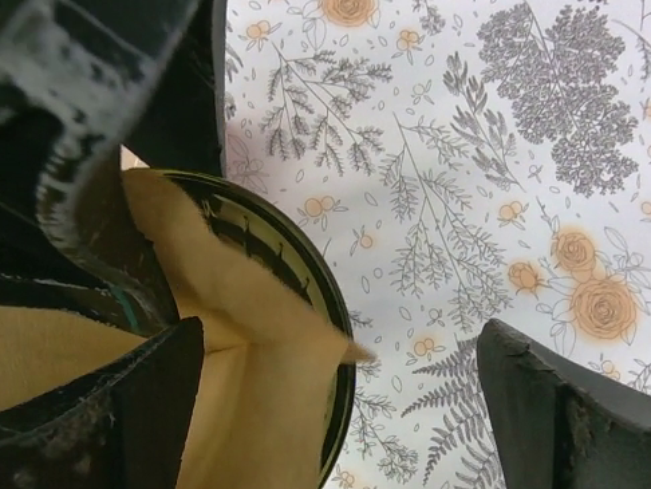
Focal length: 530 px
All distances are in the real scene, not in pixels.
What distance is there between pixel (50, 115) and pixel (594, 260)? A rough figure will do.
Answer: approximately 35 centimetres
Looking at this photo, would you say pixel (509, 377) is nearer to the camera than pixel (129, 466)? Return a boolean.
Answer: false
What's the depth to pixel (73, 442)? A rough figure will do.
Answer: approximately 8 centimetres
Which of pixel (594, 260) or pixel (50, 115) is the shorter distance from the camera?
Answer: pixel (50, 115)
Pixel (89, 413) is less than 3 centimetres from camera, true? Return a boolean.
Answer: false
In three-dimensional space, how far apart are pixel (89, 413) and pixel (129, 466)? A rough figure will do.
Answer: approximately 2 centimetres
What distance is pixel (531, 18) from the camera at? A rough figure will do.
Answer: approximately 38 centimetres
